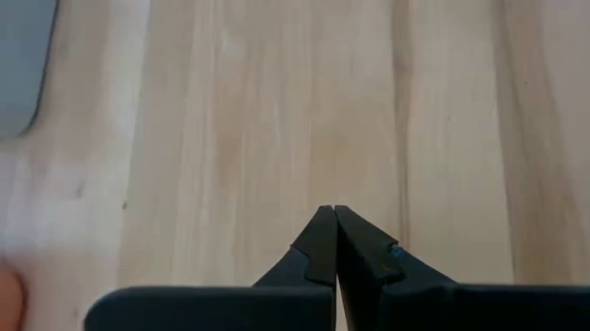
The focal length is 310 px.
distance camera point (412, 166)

16 centimetres

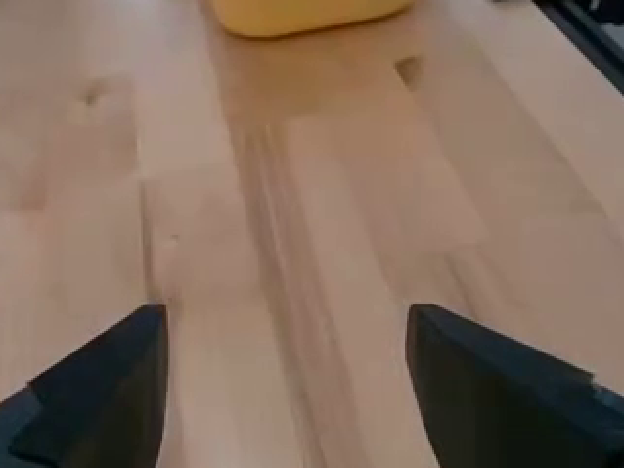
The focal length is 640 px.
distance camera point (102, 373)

8 centimetres

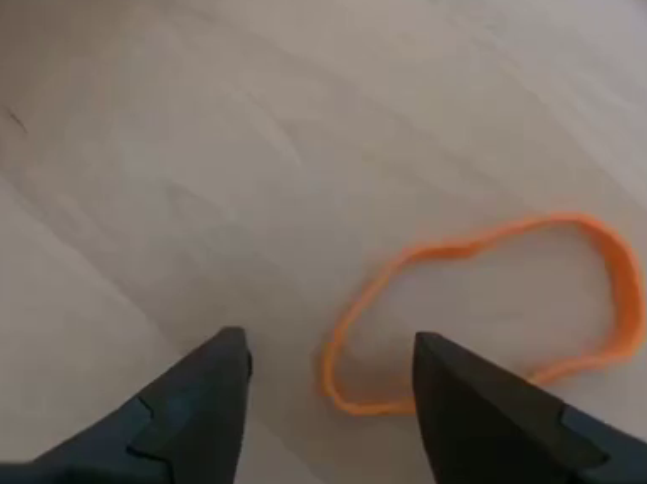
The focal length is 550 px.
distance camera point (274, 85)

11 centimetres

